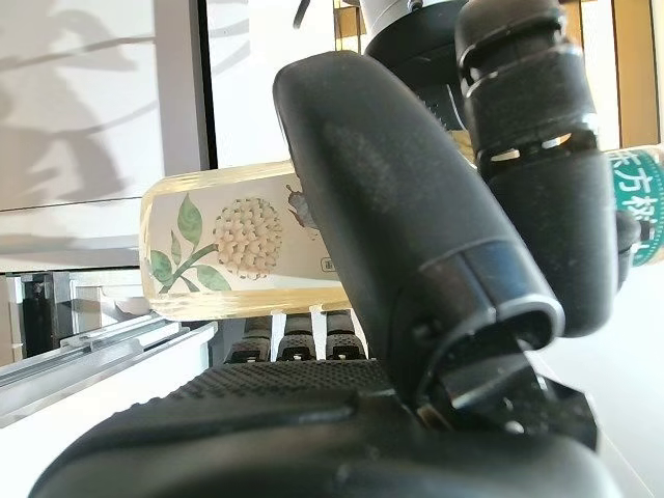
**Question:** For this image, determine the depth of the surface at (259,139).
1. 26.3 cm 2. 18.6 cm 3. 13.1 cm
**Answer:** 1. 26.3 cm

